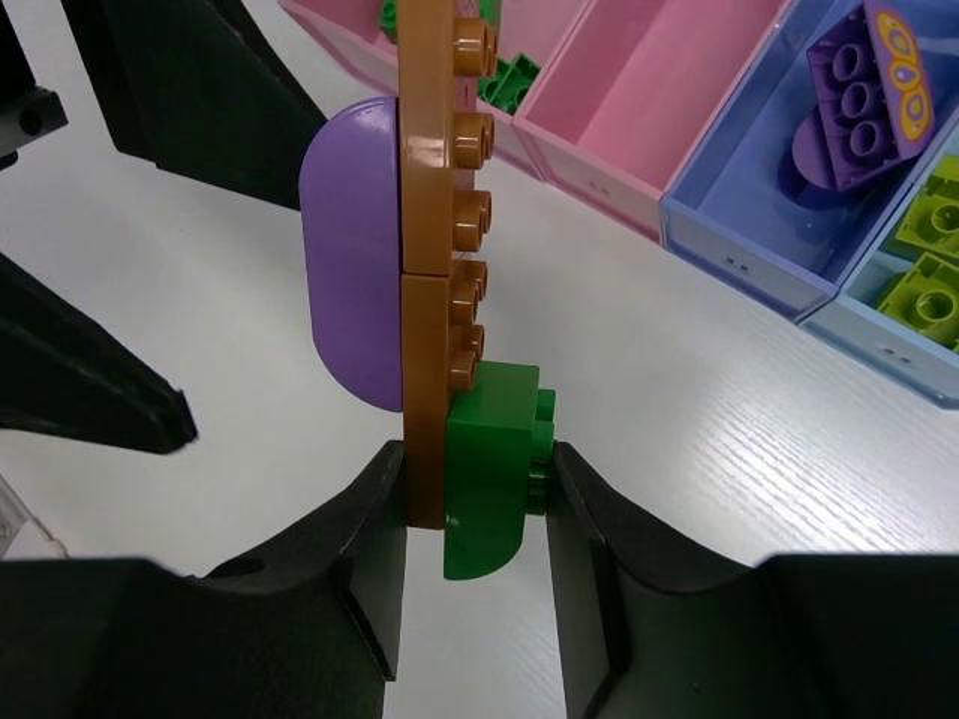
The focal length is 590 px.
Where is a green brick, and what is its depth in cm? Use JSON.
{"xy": [487, 466], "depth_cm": 13.0}
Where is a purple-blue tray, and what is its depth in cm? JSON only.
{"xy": [734, 241], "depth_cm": 22.4}
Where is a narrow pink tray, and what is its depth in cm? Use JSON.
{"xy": [645, 90], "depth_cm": 30.9}
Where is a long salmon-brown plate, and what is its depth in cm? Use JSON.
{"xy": [432, 225], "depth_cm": 10.8}
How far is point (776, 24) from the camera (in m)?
0.228
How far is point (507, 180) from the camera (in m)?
0.332
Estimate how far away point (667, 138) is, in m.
0.304
